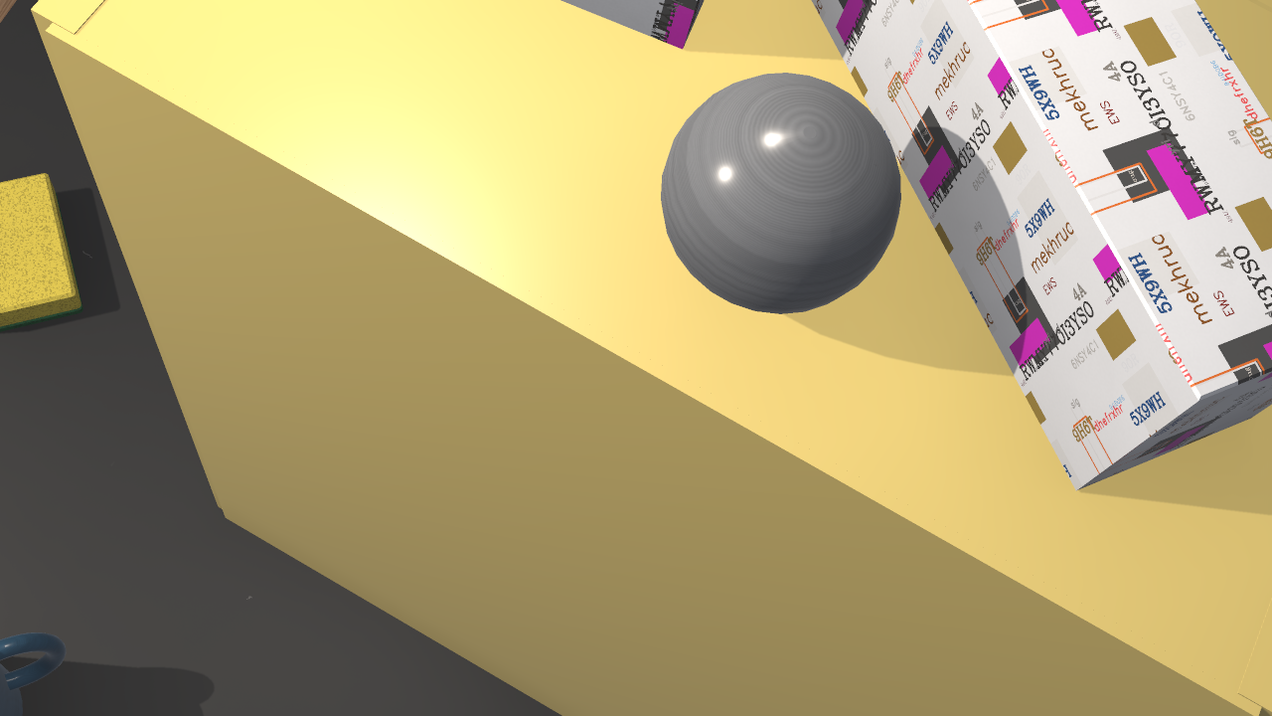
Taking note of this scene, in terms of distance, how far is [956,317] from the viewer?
45.4cm

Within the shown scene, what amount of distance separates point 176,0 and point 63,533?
524mm

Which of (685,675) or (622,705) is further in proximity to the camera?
(622,705)

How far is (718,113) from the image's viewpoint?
403 millimetres

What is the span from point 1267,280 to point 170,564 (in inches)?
27.01

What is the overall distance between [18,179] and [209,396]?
0.34m

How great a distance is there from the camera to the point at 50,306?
925 mm

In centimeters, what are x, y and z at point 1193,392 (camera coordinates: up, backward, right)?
(-0.8, -37.1, 13.7)

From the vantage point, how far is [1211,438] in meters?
0.45

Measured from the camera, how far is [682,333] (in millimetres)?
439

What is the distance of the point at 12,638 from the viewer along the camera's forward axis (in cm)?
77.6

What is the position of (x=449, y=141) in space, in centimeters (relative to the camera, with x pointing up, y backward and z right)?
(6.5, -45.2, -5.6)

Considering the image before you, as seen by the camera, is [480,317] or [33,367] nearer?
[480,317]

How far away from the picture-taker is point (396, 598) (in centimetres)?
85.6

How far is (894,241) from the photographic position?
1.514 ft

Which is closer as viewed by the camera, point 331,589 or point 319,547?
point 319,547

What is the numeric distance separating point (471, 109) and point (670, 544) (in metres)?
0.18

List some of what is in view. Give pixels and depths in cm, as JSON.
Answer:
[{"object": "ball", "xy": [781, 193], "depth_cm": 39.0}]
